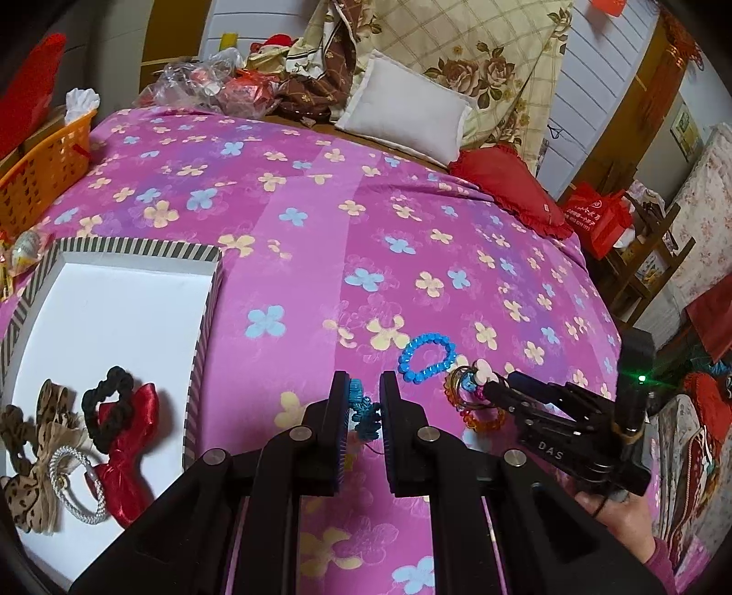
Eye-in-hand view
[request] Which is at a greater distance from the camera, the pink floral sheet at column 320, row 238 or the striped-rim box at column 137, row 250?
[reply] The pink floral sheet.
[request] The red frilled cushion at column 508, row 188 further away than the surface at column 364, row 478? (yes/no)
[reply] Yes.
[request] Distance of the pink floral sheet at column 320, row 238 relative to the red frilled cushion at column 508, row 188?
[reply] 615mm.
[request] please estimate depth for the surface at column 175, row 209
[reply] 272mm.
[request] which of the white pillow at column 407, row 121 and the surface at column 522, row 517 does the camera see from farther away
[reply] The white pillow at column 407, row 121.
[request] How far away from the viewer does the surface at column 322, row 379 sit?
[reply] 224mm.
